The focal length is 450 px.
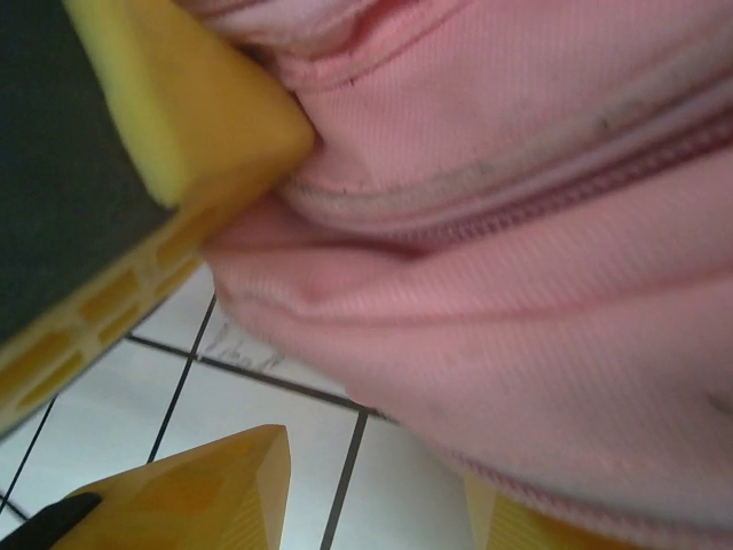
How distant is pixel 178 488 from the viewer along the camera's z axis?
0.232 ft

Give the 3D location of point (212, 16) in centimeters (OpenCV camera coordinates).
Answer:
(-2.2, -3.8, 6.4)

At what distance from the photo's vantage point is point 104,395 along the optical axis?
0.236 m

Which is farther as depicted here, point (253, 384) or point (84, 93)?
point (253, 384)

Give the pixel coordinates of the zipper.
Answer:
(573,178)

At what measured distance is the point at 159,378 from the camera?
220 mm

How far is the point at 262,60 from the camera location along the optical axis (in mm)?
70

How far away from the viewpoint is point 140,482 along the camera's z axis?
0.067 metres

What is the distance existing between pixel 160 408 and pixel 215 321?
0.048 metres

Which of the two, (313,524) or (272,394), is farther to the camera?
(272,394)

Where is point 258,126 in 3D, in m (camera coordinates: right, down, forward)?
(-0.014, -0.021, 0.060)

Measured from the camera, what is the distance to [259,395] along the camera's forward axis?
0.186 m

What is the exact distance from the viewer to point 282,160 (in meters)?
0.064

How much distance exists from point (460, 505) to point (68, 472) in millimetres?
202

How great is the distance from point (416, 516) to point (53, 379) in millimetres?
114

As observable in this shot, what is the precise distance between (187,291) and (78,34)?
0.205 meters

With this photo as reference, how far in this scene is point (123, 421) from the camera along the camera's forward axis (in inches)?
8.69

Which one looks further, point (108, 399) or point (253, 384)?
point (108, 399)
